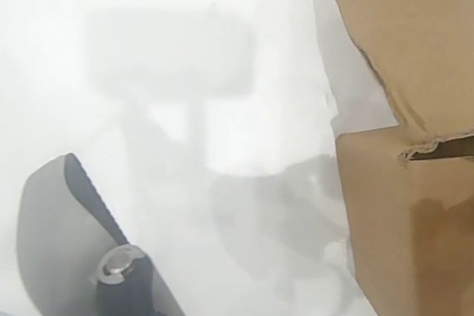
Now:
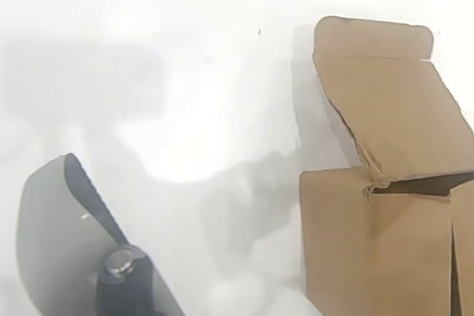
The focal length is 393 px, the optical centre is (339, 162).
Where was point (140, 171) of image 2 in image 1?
[149, 151]
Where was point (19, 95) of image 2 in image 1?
[6, 78]
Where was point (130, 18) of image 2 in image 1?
out of view
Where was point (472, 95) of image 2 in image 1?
out of view
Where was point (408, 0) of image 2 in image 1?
out of view
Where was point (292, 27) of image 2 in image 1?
out of view
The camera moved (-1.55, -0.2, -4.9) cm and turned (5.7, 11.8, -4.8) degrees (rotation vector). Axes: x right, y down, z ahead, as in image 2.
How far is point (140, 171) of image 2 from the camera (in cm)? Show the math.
Same point in image 1: (149, 151)
Lens distortion: small
Corrected for the turn = (149, 151) rotated by (-5.7, -11.8, 4.8) degrees = (37, 170)
Shift in x = 37 − 140 = -103 px
Pixels from centre = 37 − 339 = -302 px
Depth = (focal length × move right − pixels from centre × move ahead) ÷ shift = (393 × (-1.55) − (-302) × (-4.9)) ÷ (-103) = (-609.15 − 1479.8) ÷ (-103) = -2088.95 ÷ (-103) = 20.3 cm
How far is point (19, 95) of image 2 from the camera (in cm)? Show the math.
Same point in image 1: (6, 78)
Lens distortion: too large to triangulate
Estimated depth ≈ 17.9 cm
